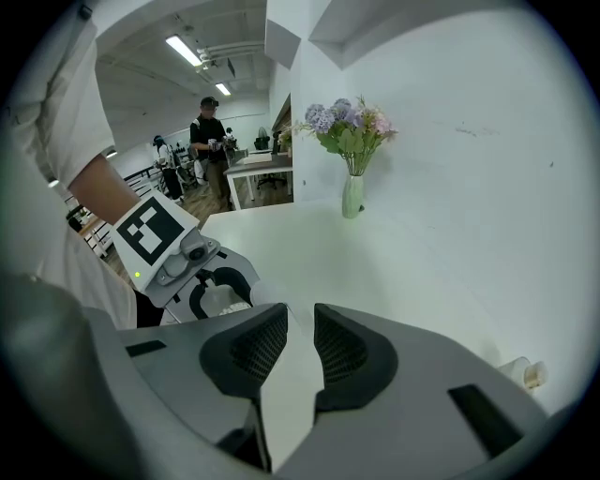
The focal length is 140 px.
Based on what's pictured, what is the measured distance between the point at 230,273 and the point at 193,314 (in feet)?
0.211

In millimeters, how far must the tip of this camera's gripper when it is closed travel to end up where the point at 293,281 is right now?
156

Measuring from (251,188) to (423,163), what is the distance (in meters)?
3.118

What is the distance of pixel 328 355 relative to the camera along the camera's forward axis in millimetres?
83

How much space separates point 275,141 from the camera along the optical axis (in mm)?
2769

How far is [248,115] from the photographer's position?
3.737 metres

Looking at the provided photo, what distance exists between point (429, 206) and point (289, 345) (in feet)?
1.369

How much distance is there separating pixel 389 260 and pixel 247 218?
40.8 centimetres

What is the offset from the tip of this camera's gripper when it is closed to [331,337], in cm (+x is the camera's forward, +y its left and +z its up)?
(-2.5, -2.7, -1.4)

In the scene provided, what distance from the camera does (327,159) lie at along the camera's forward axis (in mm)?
687

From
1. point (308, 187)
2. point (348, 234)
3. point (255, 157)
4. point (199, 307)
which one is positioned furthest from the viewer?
point (255, 157)

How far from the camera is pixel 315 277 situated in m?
0.263

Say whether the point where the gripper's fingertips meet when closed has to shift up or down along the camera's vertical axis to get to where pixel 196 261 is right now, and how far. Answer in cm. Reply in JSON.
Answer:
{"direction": "up", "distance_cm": 2.6}

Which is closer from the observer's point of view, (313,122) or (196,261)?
(196,261)

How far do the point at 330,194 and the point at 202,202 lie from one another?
3.452 metres

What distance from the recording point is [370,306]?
209 millimetres

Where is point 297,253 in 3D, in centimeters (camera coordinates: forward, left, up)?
(31.5, 0.8, -3.8)

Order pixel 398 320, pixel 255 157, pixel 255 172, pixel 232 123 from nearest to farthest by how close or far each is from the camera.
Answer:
pixel 398 320, pixel 255 172, pixel 255 157, pixel 232 123

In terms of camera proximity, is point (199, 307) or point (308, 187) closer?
point (199, 307)

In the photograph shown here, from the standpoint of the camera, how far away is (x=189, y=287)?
129mm

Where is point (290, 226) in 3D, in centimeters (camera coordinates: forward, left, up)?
(39.6, 3.1, 2.8)

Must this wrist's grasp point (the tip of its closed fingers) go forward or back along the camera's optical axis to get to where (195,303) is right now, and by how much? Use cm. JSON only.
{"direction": "forward", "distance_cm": 2.2}

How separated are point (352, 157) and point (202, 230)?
476mm

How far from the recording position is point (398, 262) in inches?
10.83

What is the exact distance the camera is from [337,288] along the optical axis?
9.54 inches

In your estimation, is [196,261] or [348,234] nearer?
[196,261]

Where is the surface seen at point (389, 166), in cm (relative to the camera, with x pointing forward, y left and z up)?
(37.9, -27.7, 22.1)
